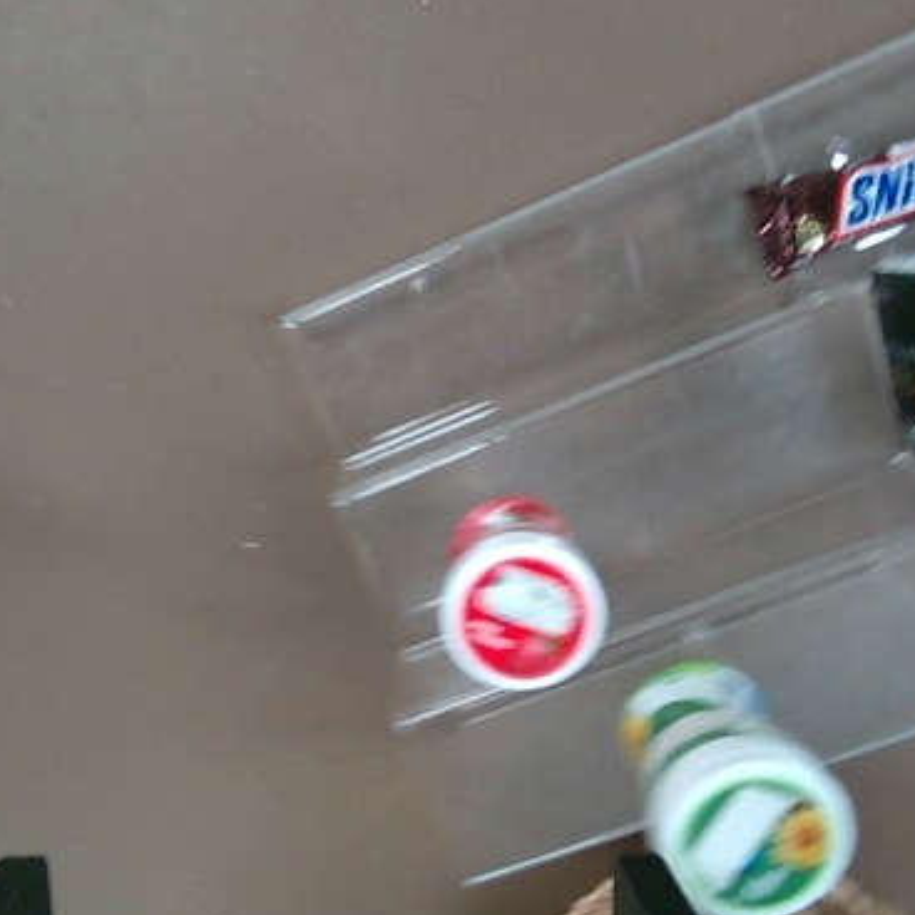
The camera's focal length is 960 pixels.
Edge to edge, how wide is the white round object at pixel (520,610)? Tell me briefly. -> Edge to edge, the white round object at pixel (520,610) spans 56 mm.
